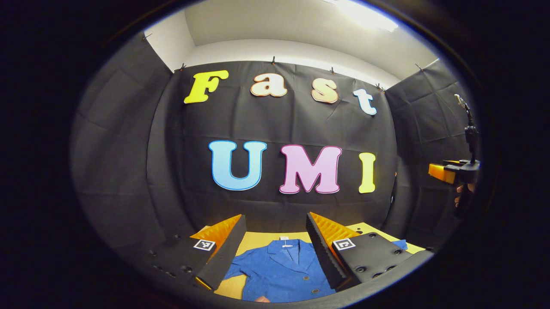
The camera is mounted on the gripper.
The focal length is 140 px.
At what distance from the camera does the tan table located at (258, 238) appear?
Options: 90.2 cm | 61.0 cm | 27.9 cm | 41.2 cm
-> 61.0 cm
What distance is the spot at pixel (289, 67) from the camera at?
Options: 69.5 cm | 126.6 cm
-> 69.5 cm
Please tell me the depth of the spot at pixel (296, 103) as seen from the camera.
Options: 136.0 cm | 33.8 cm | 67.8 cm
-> 67.8 cm
